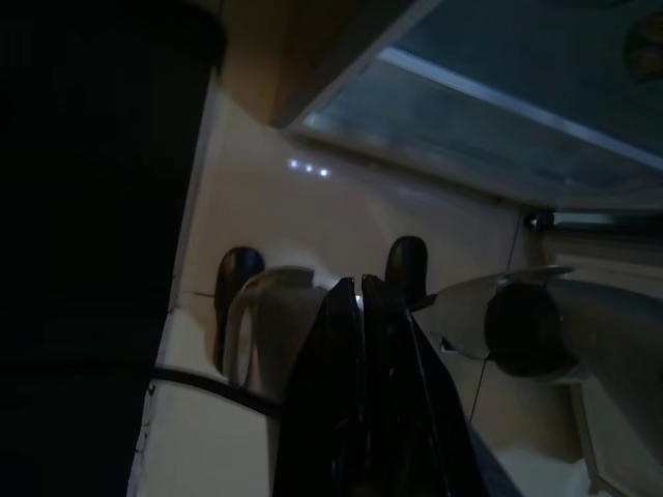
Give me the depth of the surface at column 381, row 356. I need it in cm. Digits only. 7.6
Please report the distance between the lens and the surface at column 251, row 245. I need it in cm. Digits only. 63.1
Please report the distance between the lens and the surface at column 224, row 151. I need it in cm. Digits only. 60.1
